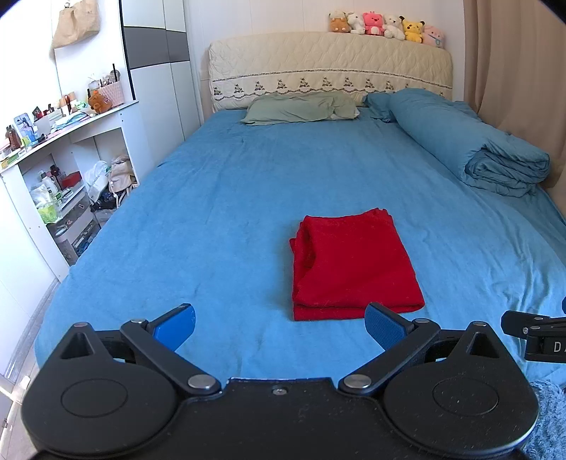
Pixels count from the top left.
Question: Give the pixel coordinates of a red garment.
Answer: column 353, row 265

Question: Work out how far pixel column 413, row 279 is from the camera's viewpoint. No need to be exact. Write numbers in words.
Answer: forty-five centimetres

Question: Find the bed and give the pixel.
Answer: column 212, row 219

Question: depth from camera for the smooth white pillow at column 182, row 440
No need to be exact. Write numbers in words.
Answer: not in this picture

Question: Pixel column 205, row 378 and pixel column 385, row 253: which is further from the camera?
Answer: pixel column 385, row 253

